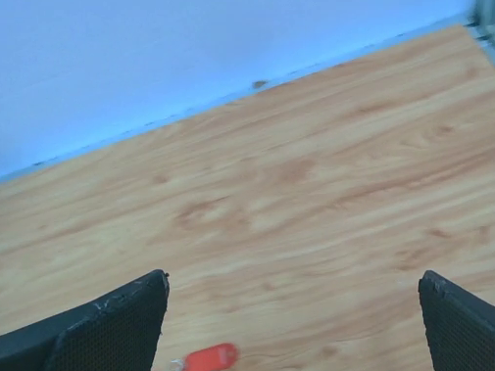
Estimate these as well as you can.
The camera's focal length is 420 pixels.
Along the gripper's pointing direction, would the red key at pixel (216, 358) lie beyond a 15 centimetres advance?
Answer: No.
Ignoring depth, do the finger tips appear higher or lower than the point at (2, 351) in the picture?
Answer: Higher.
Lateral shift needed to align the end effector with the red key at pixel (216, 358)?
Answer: Left by 2.9 inches.
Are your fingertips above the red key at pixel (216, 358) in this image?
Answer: Yes.
